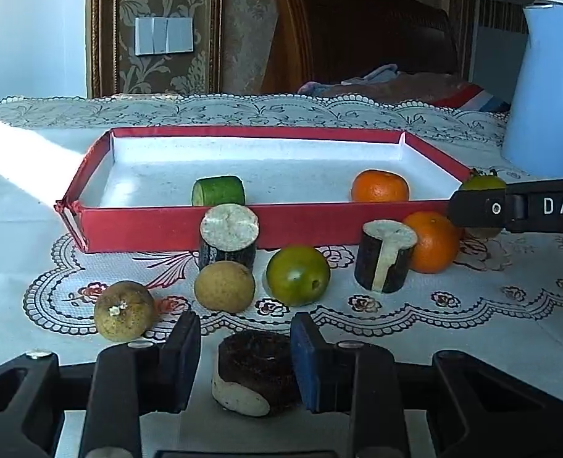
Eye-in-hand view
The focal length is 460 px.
What's the camera's distance to the spot at x=344, y=199?
A. 64 mm B. 211 mm C. 116 mm D. 384 mm
D
What is the distance between the camera and the spot at x=386, y=164?
A. 475 mm B. 794 mm C. 2216 mm D. 1326 mm
A
Depth estimate for the spot at x=492, y=8, please.
A. 3154 mm B. 1521 mm
A
Which is the more distant of the spot at x=353, y=337 and the spot at x=503, y=162?
A. the spot at x=353, y=337 B. the spot at x=503, y=162
B
